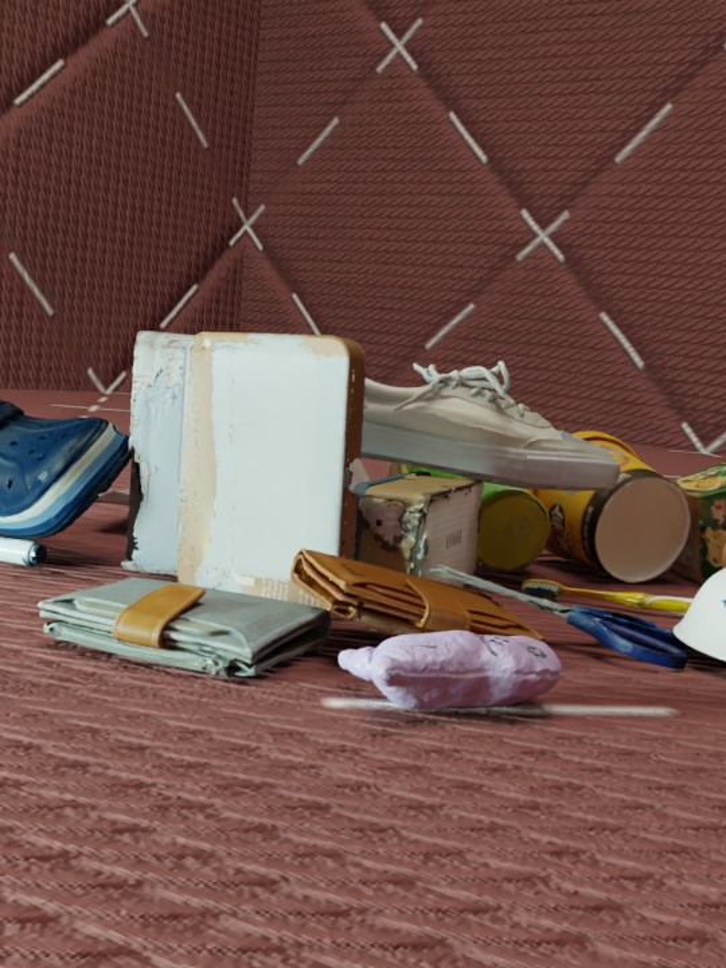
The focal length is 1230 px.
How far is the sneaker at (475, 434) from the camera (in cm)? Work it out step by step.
Opposite edges: (361, 427), (619, 463)
Physical size parallel to the image plane ≈ 20.3 cm
Apparent size = √((619 − 361)² + (463 − 427)²) = 260 px
Depth = focal length × physical size ÷ apparent size = 1230 × 20.3 ÷ 260 = 96.0 cm
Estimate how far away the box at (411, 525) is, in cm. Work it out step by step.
Opposite edges: (356, 524), (478, 524)
Physical size parallel to the image plane ≈ 8.8 cm
Apparent size = 478 − 356 = 122 px
Depth = focal length × physical size ÷ apparent size = 1230 × 8.8 ÷ 122 = 88.7 cm
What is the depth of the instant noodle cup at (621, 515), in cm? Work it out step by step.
Opposite edges: (536, 489), (663, 574)
Physical size parallel to the image plane ≈ 13.2 cm
Apparent size = √((663 − 536)² + (574 − 489)²) = 153 px
Depth = focal length × physical size ÷ apparent size = 1230 × 13.2 ÷ 153 = 106.1 cm
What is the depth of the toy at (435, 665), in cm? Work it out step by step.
Opposite edges: (344, 670), (559, 658)
Physical size parallel to the image plane ≈ 10.8 cm
Apparent size = √((559 − 344)² + (670 − 658)²) = 215 px
Depth = focal length × physical size ÷ apparent size = 1230 × 10.8 ÷ 215 = 61.8 cm
